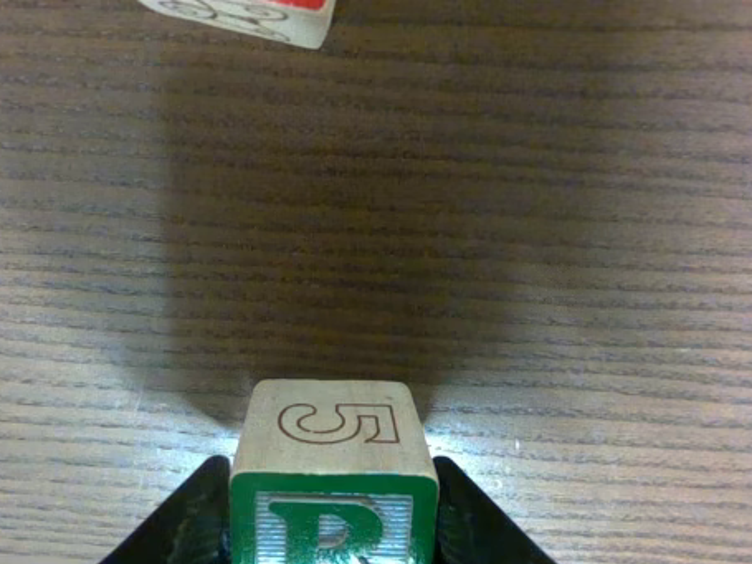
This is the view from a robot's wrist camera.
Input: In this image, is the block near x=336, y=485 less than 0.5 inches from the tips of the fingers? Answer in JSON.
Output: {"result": false}
